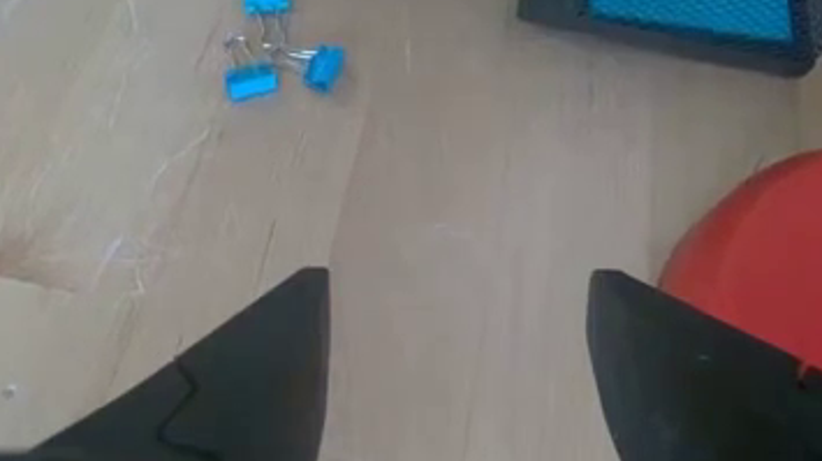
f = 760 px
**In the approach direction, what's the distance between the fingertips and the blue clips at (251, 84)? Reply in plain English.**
The fingertips would come level with the blue clips at (251, 84) after a forward move of 5.8 in.

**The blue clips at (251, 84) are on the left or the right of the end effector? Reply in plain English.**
To line up with the blue clips at (251, 84), the gripper must shift left.

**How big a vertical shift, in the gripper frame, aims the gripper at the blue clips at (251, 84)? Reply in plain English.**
The up/down offset of the blue clips at (251, 84) from the tool axis, in the gripper's frame, is 0.1 in up.

